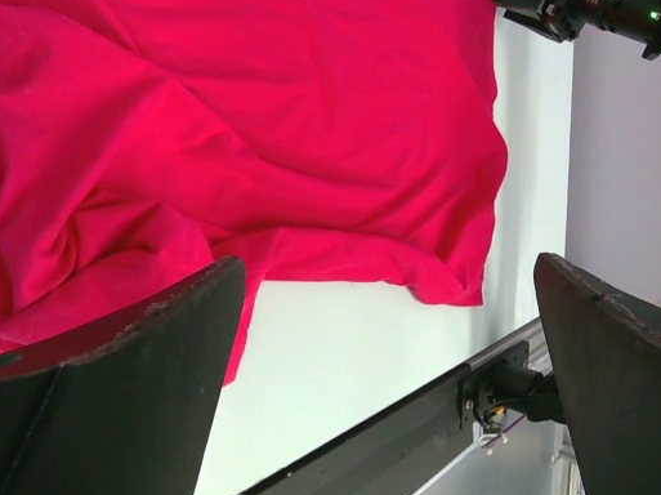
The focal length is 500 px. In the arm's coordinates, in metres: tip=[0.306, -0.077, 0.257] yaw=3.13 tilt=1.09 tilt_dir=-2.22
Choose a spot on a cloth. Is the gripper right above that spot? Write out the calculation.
Cloth: at (218, 76)
Going straight down, the gripper lands at: (106, 215)
Offset right in the image ≈ 0.088 m
Offset up in the image ≈ 0.093 m
Image right, in the arm's axes = (cos(yaw), sin(yaw)) = (cos(3.13), sin(3.13)) = (-1.000, 0.012)
Image up, in the arm's axes = (-sin(yaw), cos(yaw)) = (-0.012, -1.000)
Move = offset right × image right + offset up × image up = 0.088 × (-1.000, 0.012) + 0.093 × (-0.012, -1.000) = (-0.089, -0.092) m
New position = tip + move = (0.306, -0.077) + (-0.089, -0.092) = (0.217, -0.169) m
Distance to move = √((-0.089)² + (-0.092)²) = 0.128 m
Lined up (within 0.02 m)? 0.128 ≥ 0.02, so no
